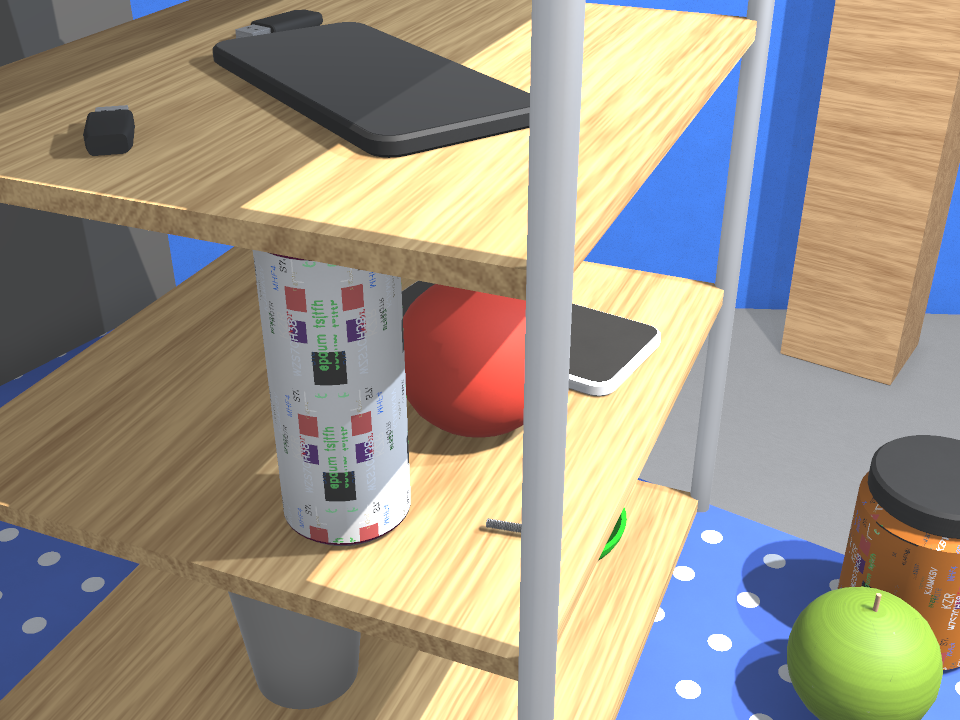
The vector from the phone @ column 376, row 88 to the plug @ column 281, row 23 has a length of 12.4 centimeters.
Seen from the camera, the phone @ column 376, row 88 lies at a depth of 43.4 centimeters.
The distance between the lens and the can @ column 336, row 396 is 40.3 centimeters.
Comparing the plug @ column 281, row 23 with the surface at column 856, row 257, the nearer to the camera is the plug @ column 281, row 23.
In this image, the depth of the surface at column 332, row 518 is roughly 43.2 centimeters.
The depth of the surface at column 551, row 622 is 36.9 centimeters.
